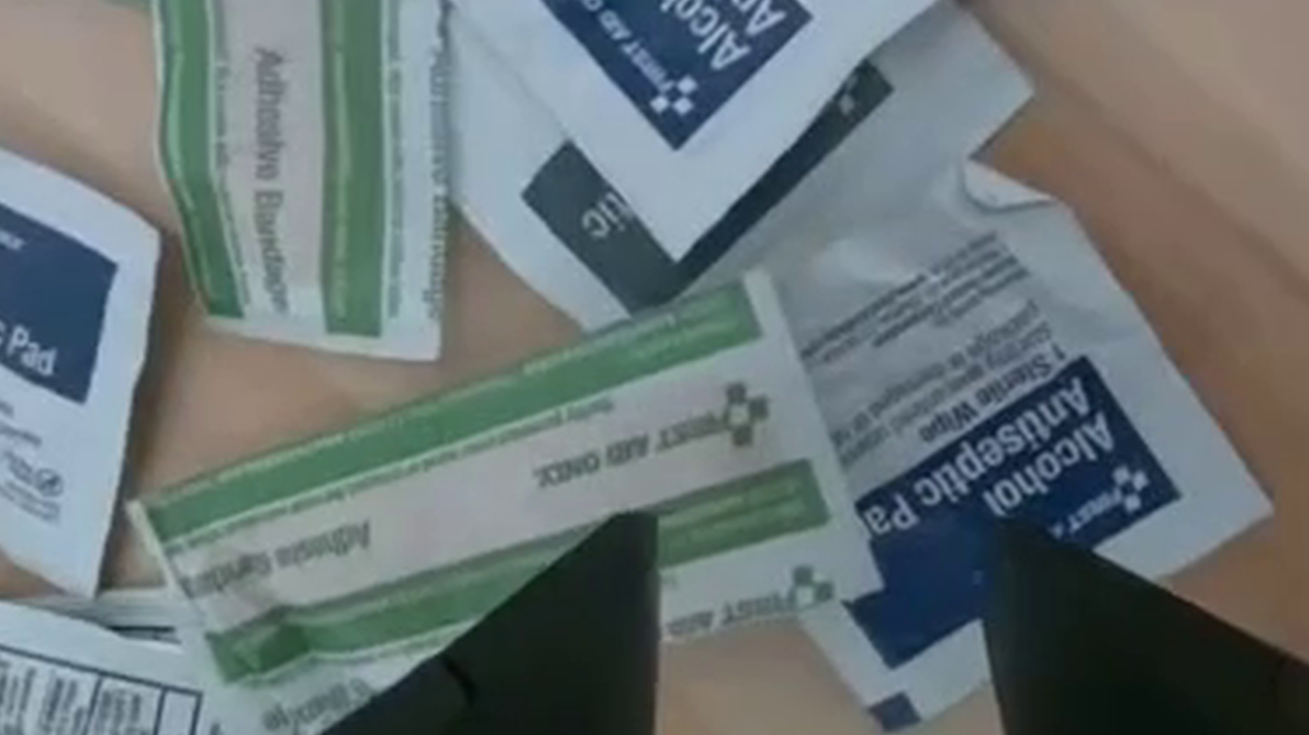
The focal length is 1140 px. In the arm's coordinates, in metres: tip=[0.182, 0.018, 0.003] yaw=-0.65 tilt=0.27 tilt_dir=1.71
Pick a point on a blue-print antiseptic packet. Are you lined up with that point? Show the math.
Blue-print antiseptic packet: at (1013, 449)
Where the gripper would land: (845, 522)
Gap right in the image ≈ 0.018 m
Gap up in the image ≈ 0.008 m
Image right, in the arm's axes = (cos(yaw), sin(yaw)) = (cos(-0.65), sin(-0.65)) = (0.796, -0.605)
Image up, in the arm's axes = (-sin(yaw), cos(yaw)) = (0.605, 0.796)
Move = gap right * image right + gap up * image up = 0.018 * (0.796, -0.605) + 0.008 * (0.605, 0.796) = (0.019, -0.005) m
New position = tip + move = (0.182, 0.018) + (0.019, -0.005) = (0.201, 0.013) m
Length of the move = sqrt(0.019^2 + (-0.005)^2) = 0.01965 m
Lined up (within 0.02 m)? 0.01965 < 0.02, so yes
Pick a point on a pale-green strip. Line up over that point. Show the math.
Pale-green strip: at (505, 484)
Where the gripper would land: (845, 522)
Gap right in the image ≈ -0.039 m
Gap up in the image ≈ 0.002 m
Image right, in the arm's axes = (cos(yaw), sin(yaw)) = (cos(-0.65), sin(-0.65)) = (0.796, -0.605)
Image up, in the arm's axes = (-sin(yaw), cos(yaw)) = (0.605, 0.796)
Move = gap right * image right + gap up * image up = -0.039 * (0.796, -0.605) + 0.002 * (0.605, 0.796) = (-0.030, 0.025) m
New position = tip + move = (0.182, 0.018) + (-0.030, 0.025) = (0.152, 0.043) m
Length of the move = sqrt((-0.030)^2 + 0.025^2) = 0.039 m
Lined up before the move (within 0.02 m)? 0.039 >= 0.02, so no
